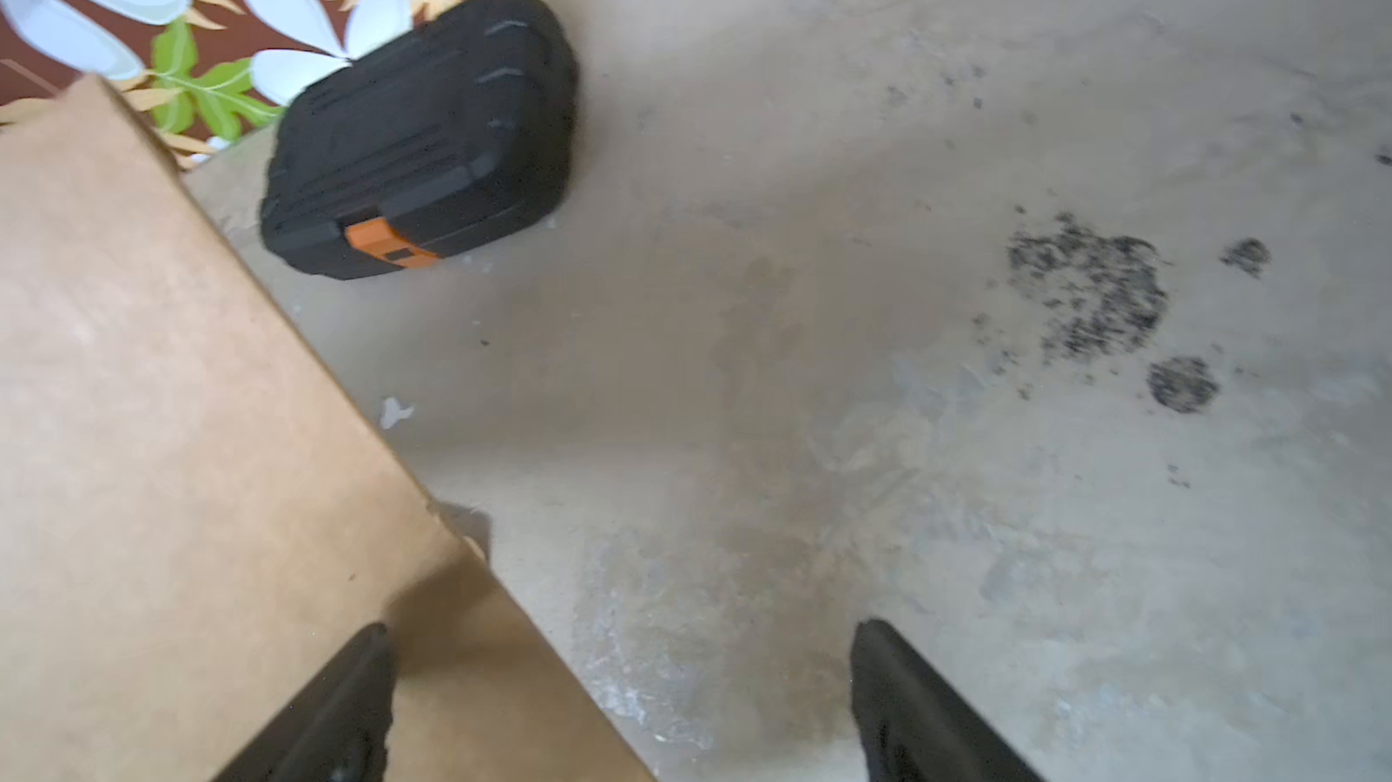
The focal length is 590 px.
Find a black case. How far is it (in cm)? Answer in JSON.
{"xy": [423, 148], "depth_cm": 35.6}
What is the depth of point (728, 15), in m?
0.360
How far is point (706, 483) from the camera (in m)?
0.284
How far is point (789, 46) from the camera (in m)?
0.332
